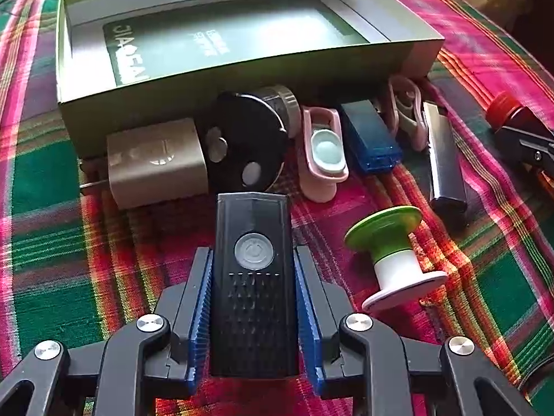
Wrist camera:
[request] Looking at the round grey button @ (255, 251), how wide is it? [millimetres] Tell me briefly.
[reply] Best guess: 13 mm.
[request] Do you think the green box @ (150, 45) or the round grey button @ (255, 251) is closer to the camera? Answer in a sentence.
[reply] The round grey button is closest.
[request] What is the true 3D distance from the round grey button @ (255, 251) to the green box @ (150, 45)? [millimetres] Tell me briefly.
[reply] Just about 166 mm.
